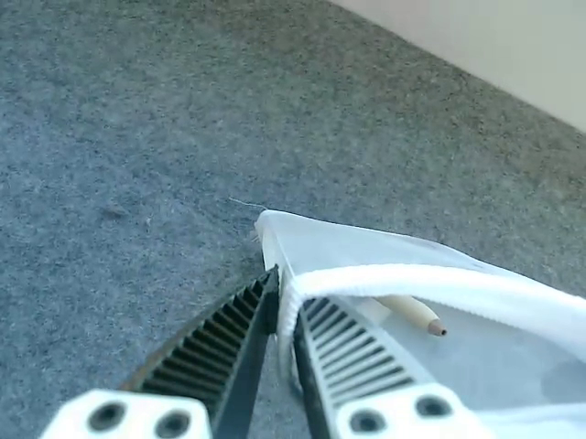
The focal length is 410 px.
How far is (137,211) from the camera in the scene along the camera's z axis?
1.091 ft

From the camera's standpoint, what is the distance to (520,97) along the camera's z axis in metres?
0.453

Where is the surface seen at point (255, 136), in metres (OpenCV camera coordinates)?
(-0.037, -0.076, 0.390)

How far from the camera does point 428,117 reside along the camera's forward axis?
1.449 feet

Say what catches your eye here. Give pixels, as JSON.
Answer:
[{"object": "beige pen", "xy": [412, 314]}]

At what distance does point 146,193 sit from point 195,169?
0.046 meters

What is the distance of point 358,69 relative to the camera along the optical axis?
0.457m

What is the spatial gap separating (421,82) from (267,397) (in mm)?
366

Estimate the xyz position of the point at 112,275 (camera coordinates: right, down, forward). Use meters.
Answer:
(-0.133, 0.043, 0.305)

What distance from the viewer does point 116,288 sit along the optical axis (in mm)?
301

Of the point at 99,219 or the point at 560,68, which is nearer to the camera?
the point at 99,219

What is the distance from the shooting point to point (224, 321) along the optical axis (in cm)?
11.1

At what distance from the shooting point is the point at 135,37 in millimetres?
423

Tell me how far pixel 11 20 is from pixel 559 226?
572 millimetres

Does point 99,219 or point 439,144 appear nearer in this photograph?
point 99,219

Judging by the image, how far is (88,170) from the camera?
342 millimetres

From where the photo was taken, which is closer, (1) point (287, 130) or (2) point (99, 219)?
(2) point (99, 219)

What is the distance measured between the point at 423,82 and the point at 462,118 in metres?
0.060
